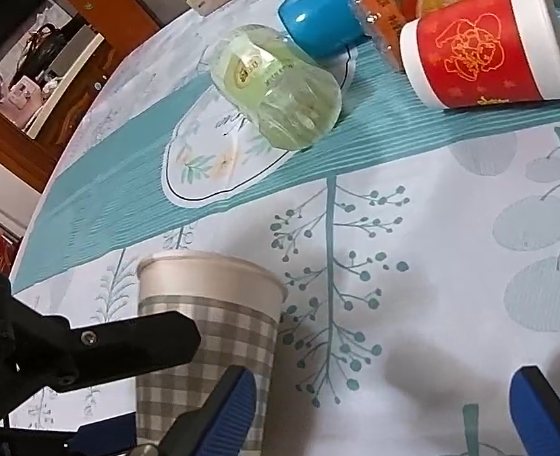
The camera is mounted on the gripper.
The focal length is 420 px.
Camera-to-cup located at (x=220, y=330) range?
[a] 1.7 inches [b] 3.3 inches [c] 6.1 inches
Answer:
[c]
Estimate the camera's range to point (x=546, y=421).
[a] 0.8 inches [b] 2.9 inches [c] 1.5 inches
Answer:
[b]
Guess how far point (x=511, y=51) is from the lens.
[a] 2.7 inches [b] 26.6 inches [c] 12.4 inches [d] 5.8 inches
Answer:
[d]
